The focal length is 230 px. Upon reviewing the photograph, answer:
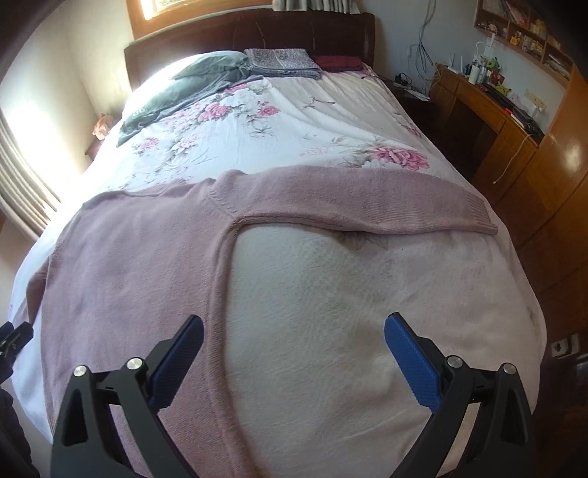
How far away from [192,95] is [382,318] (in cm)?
123.0

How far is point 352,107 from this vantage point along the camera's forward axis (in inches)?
31.18

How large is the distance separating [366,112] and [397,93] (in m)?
0.968

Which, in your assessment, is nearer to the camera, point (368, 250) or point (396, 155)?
point (368, 250)

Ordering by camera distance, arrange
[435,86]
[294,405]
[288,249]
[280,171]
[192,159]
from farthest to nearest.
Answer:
[435,86], [192,159], [280,171], [288,249], [294,405]

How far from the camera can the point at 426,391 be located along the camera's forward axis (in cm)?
6.2

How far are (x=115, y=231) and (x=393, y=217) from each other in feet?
1.437

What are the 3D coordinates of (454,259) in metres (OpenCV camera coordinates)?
(0.241, 0.014, 0.276)

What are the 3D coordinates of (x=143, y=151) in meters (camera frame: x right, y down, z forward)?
(-0.621, -0.409, 0.711)

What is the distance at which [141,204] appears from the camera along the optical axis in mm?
331

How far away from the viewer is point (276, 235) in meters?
0.251

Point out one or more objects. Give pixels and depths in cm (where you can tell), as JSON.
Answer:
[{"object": "wooden desk", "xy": [488, 110]}, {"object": "dark red cloth", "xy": [338, 63], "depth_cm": 102.3}, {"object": "sweater", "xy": [129, 272], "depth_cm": 23.7}, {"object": "folded patterned cloth", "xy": [281, 63], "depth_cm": 98.4}, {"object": "bed", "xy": [331, 121], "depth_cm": 63.3}]

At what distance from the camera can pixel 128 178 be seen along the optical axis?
0.594 metres

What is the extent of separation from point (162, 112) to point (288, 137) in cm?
75.4

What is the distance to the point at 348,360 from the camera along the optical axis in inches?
7.27

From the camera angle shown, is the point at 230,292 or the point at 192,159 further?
the point at 192,159

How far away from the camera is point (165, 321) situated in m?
0.191

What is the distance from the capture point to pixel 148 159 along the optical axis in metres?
0.678
